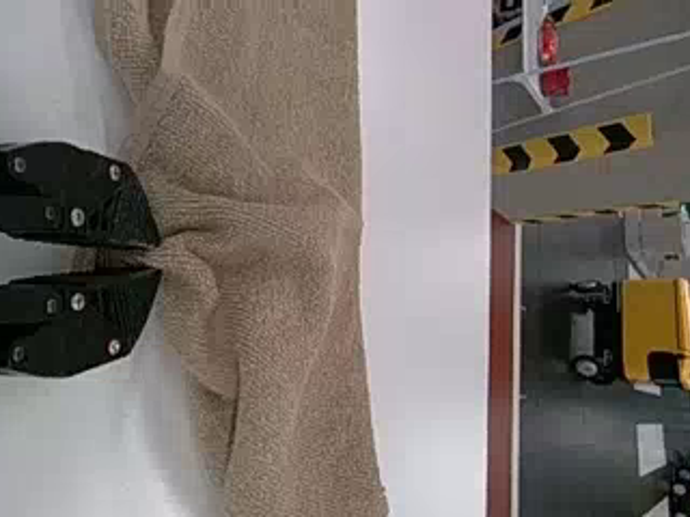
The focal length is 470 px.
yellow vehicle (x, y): (658, 324)
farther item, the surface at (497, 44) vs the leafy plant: Not in view.
